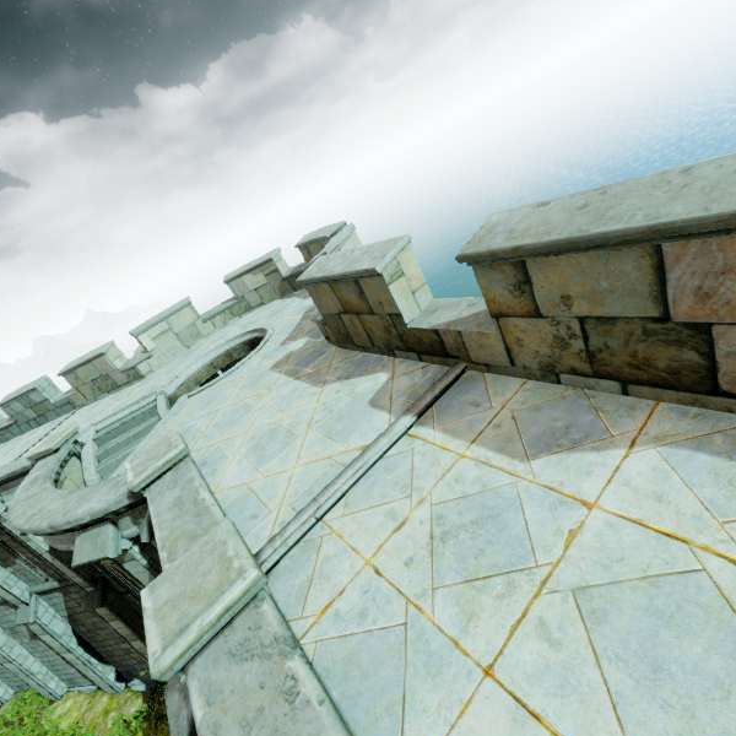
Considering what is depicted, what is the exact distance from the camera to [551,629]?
2197 millimetres

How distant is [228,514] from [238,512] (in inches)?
5.8

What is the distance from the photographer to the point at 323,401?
5.76m

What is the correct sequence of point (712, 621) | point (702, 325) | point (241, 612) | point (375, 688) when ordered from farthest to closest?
point (241, 612)
point (702, 325)
point (375, 688)
point (712, 621)

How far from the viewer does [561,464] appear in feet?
9.96

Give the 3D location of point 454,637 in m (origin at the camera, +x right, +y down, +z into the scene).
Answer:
(0.52, 1.61, 2.39)

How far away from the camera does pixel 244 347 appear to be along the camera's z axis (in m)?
12.2

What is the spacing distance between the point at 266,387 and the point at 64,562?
10.8 meters

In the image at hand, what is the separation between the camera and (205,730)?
2.45 m

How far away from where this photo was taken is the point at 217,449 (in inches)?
239

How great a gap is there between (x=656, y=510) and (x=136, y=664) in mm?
20043

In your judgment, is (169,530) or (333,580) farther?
(169,530)

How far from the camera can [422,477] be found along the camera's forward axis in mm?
3588

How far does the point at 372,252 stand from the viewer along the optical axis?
519cm

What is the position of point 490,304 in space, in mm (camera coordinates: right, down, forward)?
(1167, -610, 3767)

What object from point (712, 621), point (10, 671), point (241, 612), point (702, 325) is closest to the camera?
point (712, 621)

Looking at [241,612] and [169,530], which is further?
[169,530]

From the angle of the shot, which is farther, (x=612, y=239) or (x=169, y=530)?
(x=169, y=530)

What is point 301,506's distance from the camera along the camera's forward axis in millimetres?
4045

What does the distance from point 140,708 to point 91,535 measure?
13913 mm

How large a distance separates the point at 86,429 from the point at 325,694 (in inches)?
451

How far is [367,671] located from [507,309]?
9.79 ft

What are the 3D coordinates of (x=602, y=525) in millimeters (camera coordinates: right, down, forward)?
(1487, 996, 2524)
